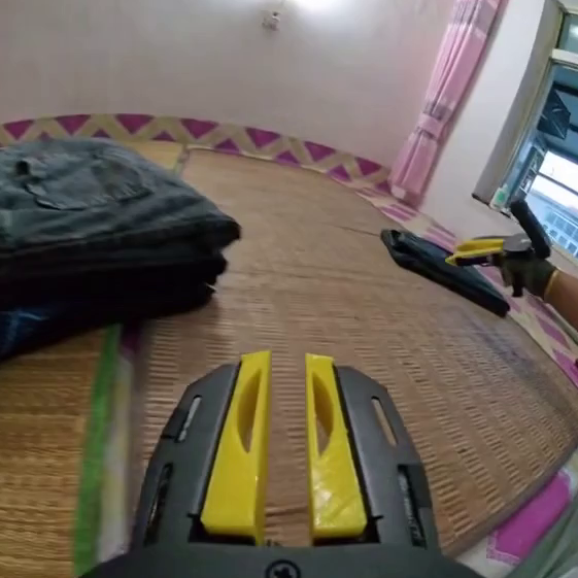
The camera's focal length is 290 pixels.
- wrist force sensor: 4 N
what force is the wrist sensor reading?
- 4 newtons
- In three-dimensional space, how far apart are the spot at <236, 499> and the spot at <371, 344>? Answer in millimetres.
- about 377 millimetres
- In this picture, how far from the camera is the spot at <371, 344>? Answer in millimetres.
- about 409 millimetres
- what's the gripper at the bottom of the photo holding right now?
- it isn't holding anything, its jaws are open and empty.
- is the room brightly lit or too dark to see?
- brightly lit
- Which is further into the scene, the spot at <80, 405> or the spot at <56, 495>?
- the spot at <80, 405>
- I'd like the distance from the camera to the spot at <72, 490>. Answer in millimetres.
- about 136 millimetres
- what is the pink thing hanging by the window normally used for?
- covering the window to block light
